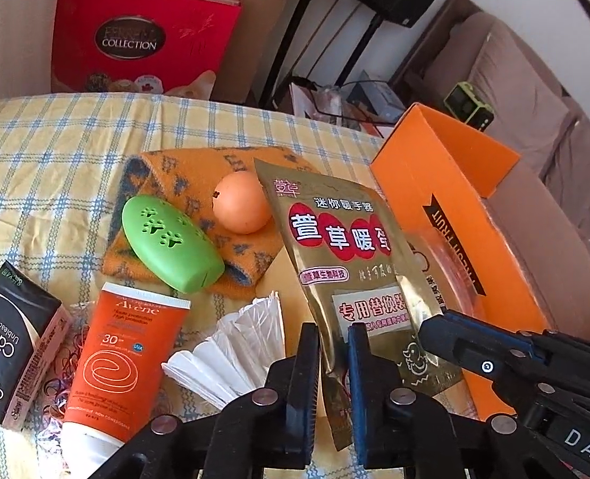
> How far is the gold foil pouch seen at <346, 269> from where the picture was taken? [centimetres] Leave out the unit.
13.6
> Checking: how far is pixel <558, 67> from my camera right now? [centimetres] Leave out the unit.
93.7
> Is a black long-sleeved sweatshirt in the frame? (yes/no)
no
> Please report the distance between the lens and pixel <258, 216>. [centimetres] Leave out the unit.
19.5
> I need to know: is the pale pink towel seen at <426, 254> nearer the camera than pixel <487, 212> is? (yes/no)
not in frame
